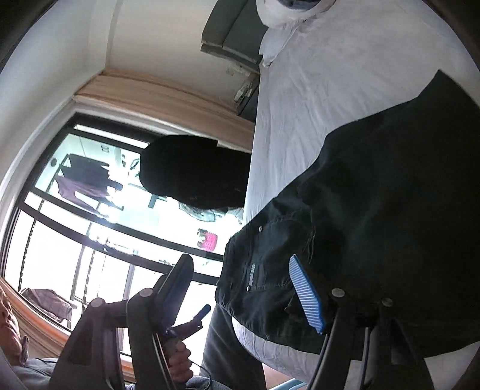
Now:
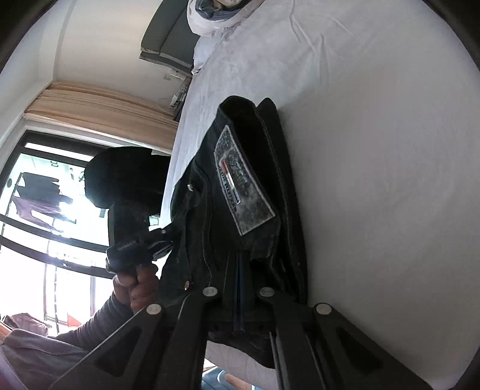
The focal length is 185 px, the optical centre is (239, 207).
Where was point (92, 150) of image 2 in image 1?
[148, 137]
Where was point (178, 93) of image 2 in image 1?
[243, 88]
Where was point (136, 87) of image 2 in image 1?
[196, 79]
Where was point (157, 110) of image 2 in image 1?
[219, 104]
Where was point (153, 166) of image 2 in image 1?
[218, 159]
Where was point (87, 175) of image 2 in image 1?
[142, 162]
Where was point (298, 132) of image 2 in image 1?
out of view
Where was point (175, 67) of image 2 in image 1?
[238, 62]
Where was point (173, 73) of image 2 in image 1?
[236, 68]
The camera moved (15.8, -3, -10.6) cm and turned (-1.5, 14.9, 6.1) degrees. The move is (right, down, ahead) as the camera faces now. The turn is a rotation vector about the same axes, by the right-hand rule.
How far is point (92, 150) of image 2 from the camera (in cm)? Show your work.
Same point in image 1: (148, 137)
Lens distortion: too large to triangulate
Estimated depth ≈ 157.6 cm
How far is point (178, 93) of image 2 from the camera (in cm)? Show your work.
Same point in image 1: (243, 88)
Lens distortion: too large to triangulate
Estimated depth ≈ 174.4 cm
